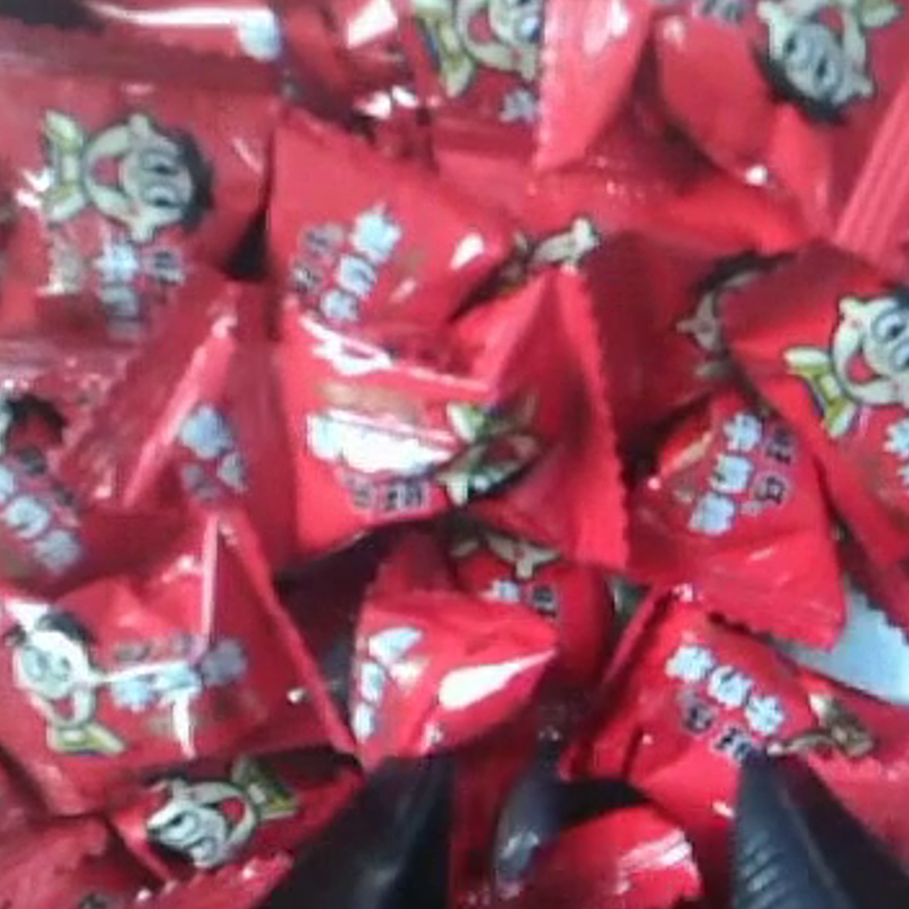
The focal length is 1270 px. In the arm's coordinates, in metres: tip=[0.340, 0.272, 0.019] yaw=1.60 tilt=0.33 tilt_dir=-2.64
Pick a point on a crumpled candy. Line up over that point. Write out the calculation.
Crumpled candy: at (595, 850)
Going straight down, the gripper lands at: (604, 815)
Error right in the picture ≈ -0.001 m
Error up in the picture ≈ -0.003 m
Picture right, in the arm's axes = (cos(yaw), sin(yaw)) = (cos(1.60), sin(1.60)) = (-0.029, 1.000)
Picture up, in the arm's axes = (-sin(yaw), cos(yaw)) = (-1.000, -0.029)
Move = error right * picture right + error up * picture up = -0.001 * (-0.029, 1.000) + (-0.003) * (-1.000, -0.029) = (0.003, -0.001) m
Goal = tip + move = (0.340, 0.272) + (0.003, -0.001) = (0.343, 0.271) m
Length of the move = sqrt(0.003^2 + (-0.001)^2) = 0.003 m
Already lined up (within 0.02 m)? 0.003 < 0.02, so yes
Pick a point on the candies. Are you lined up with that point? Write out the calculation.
Candies: at (448, 435)
Going straight down, the gripper lands at: (604, 815)
Error right in the picture ≈ -0.016 m
Error up in the picture ≈ 0.038 m
Picture right, in the arm's axes = (cos(yaw), sin(yaw)) = (cos(1.60), sin(1.60)) = (-0.029, 1.000)
Picture up, in the arm's axes = (-sin(yaw), cos(yaw)) = (-1.000, -0.029)
Move = error right * picture right + error up * picture up = -0.016 * (-0.029, 1.000) + 0.038 * (-1.000, -0.029) = (-0.038, -0.017) m
Goal = tip + move = (0.340, 0.272) + (-0.038, -0.017) = (0.302, 0.255) m
Length of the move = sqrt((-0.038)^2 + (-0.017)^2) = 0.042 m
Lined up (within 0.02 m)? 0.042 >= 0.02, so no
